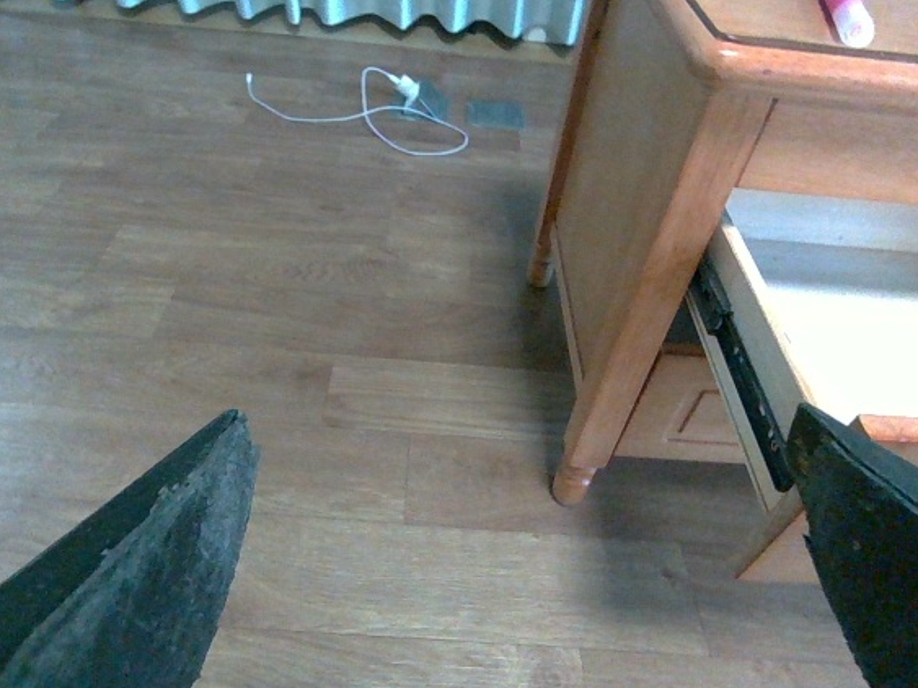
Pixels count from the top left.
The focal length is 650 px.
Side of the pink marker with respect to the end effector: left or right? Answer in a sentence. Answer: In this image, the pink marker sits on the gripper's right.
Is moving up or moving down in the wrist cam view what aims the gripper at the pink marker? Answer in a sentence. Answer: To point right at the pink marker, the image-frame shift for the gripper is up.
